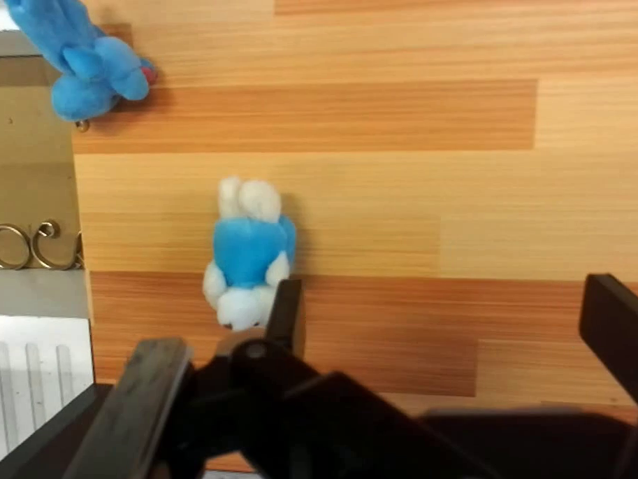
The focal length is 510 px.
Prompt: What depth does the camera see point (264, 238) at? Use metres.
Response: 0.222 metres

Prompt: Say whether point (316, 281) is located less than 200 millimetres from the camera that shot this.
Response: no

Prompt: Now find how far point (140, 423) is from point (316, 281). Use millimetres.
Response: 168 millimetres

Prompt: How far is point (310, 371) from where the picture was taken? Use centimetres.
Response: 10.6 centimetres

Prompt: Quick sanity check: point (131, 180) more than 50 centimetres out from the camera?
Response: no

